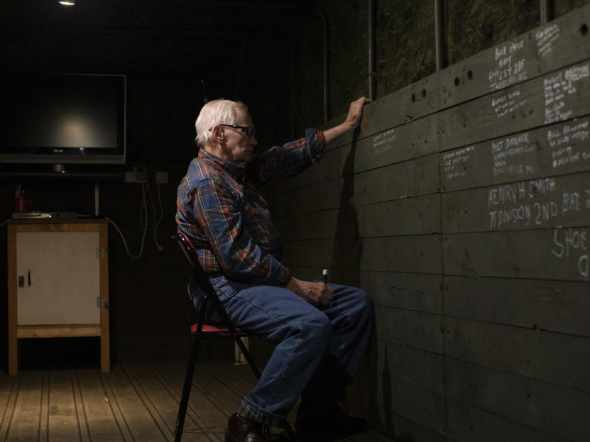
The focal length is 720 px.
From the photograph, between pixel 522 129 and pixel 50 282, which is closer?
pixel 522 129

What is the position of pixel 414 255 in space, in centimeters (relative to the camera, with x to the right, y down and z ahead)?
(43, 12, 255)

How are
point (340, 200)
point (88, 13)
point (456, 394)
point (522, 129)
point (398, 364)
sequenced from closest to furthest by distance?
1. point (522, 129)
2. point (456, 394)
3. point (398, 364)
4. point (340, 200)
5. point (88, 13)

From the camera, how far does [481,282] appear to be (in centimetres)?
214

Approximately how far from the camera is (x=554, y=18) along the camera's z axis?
1.89 metres

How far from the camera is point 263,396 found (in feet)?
8.08

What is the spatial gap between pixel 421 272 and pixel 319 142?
2.81 ft

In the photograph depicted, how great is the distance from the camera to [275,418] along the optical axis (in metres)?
2.44

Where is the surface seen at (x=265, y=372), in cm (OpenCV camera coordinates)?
(-10, 52, 246)

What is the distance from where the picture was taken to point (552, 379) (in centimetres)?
182

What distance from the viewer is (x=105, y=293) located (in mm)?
4608

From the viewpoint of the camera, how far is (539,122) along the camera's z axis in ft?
6.05

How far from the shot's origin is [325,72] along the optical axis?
12.0 feet

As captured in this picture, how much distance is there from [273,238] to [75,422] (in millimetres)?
1268

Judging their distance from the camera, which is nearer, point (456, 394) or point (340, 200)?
point (456, 394)

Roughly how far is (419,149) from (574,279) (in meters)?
0.90

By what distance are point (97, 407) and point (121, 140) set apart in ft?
7.10

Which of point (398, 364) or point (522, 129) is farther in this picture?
point (398, 364)

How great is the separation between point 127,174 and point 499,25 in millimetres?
3566

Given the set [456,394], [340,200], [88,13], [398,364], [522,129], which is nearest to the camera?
[522,129]

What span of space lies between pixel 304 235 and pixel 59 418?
147cm

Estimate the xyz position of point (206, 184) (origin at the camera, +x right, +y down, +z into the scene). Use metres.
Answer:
(-0.32, -0.14, 2.64)

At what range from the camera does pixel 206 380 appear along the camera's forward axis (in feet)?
13.8
